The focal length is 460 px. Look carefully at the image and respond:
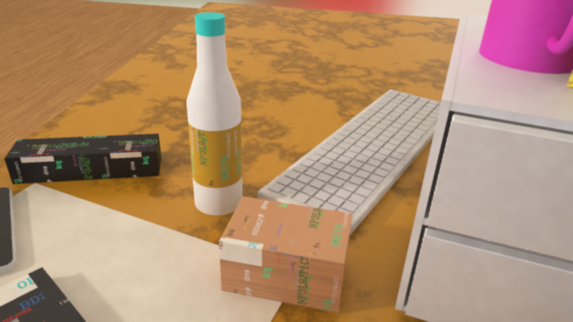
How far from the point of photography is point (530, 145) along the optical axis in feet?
1.040

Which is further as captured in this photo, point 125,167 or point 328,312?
point 125,167

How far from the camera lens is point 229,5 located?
5.015 feet

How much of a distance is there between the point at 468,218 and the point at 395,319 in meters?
0.135

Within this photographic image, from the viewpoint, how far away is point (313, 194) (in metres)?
0.580

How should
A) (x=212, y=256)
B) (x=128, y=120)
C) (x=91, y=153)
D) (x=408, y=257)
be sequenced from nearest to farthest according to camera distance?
(x=408, y=257) < (x=212, y=256) < (x=91, y=153) < (x=128, y=120)

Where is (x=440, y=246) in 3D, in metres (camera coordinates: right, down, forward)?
(0.127, 0.071, 0.381)

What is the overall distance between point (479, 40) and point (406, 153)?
0.235 metres

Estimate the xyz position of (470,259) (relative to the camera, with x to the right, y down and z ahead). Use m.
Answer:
(0.150, 0.080, 0.377)

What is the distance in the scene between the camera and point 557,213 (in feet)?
1.090

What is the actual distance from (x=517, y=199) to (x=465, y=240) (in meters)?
0.059

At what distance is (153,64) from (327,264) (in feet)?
2.470

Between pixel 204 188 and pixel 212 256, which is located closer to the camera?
pixel 212 256

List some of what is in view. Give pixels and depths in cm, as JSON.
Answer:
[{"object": "box", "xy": [286, 253], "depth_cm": 41.5}, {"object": "bottle", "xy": [214, 122], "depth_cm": 49.9}, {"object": "keyboard", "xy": [359, 158], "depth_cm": 66.0}]

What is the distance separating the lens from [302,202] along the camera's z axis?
0.565 metres

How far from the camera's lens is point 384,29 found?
1.339 meters

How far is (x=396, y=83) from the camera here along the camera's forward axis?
3.174 feet

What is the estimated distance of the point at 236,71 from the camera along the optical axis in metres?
0.996
